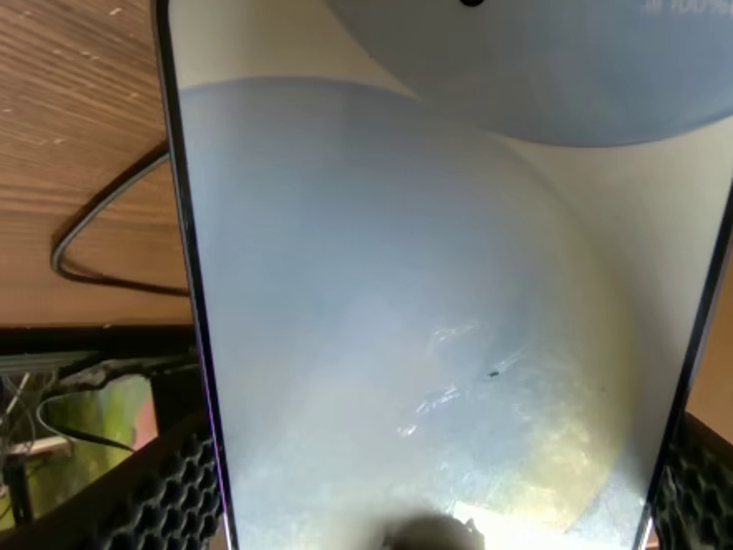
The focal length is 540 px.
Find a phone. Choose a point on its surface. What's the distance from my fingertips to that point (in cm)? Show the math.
Where the fingertips would meet: pixel (418, 443), depth ≈ 9.5 cm
Phone: pixel (464, 120), depth ≈ 6.9 cm
Forward = object depth − fingertip depth = 6.9 − 9.5 = -2.6 cm
Right of the fingertips ≈ 0.6 cm
Down from the fingertips ≈ -5.1 cm
Total distance = √(forward² + right² + down²) = √((-2.6)² + 0.6² + (-5.1)²) = 5.8 cm
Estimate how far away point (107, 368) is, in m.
0.427
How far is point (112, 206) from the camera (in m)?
0.244
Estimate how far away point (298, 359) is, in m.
0.085
